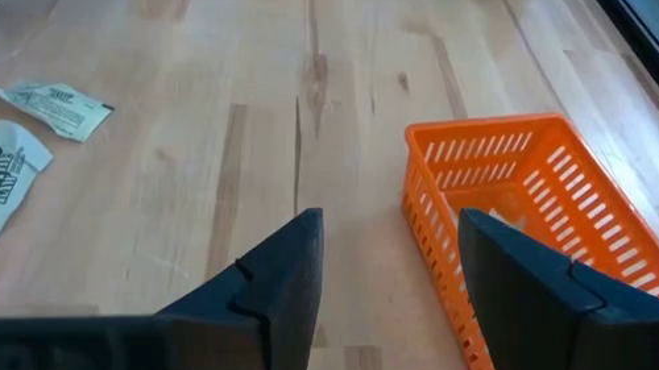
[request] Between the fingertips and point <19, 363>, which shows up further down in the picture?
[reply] In the picture, point <19, 363> appears further down.
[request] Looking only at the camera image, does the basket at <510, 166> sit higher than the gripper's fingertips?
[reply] Yes.
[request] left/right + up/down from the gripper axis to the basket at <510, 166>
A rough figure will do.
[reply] You'd move 88 mm to the right and 48 mm down.
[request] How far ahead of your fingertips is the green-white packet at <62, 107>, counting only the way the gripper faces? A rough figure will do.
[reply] Something like 144 mm.
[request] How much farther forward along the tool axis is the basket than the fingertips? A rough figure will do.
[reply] That'd be 166 mm.
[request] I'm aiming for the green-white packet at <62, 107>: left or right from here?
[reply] The answer is left.
